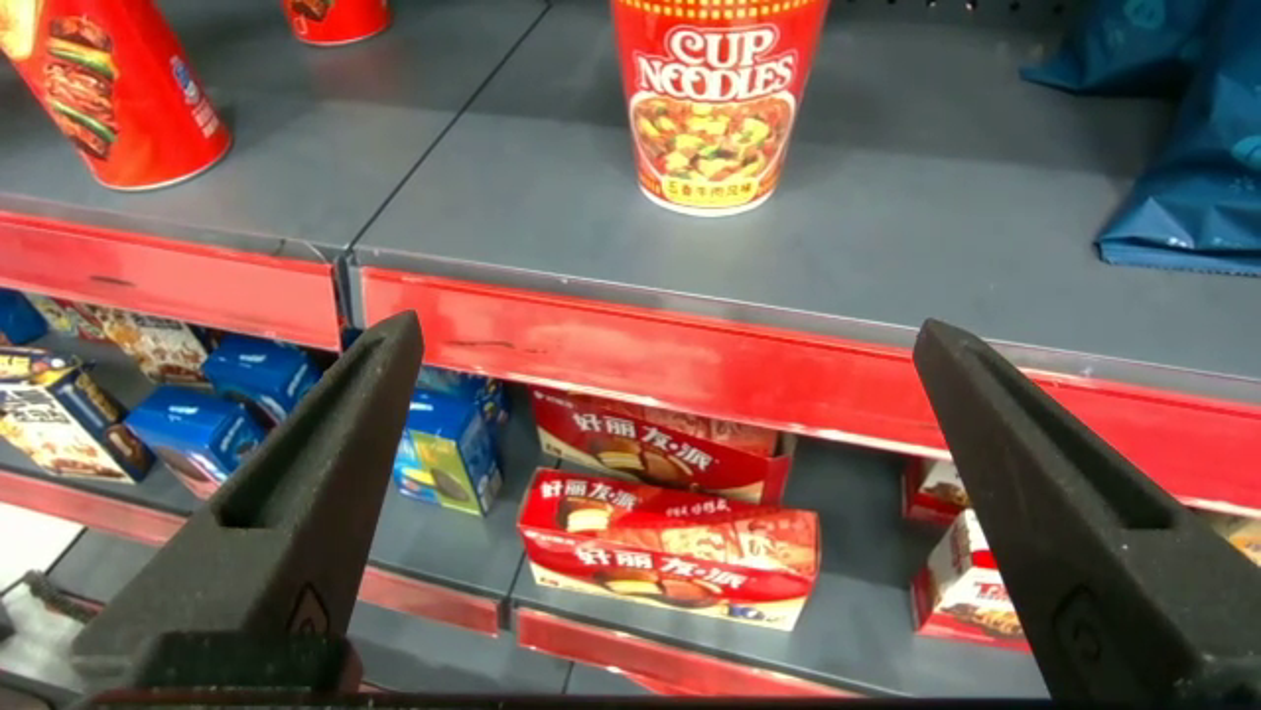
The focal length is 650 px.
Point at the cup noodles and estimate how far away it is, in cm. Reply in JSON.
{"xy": [714, 99], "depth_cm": 25.7}
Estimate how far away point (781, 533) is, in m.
0.518
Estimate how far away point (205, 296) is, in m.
0.316
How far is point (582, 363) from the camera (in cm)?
28.3
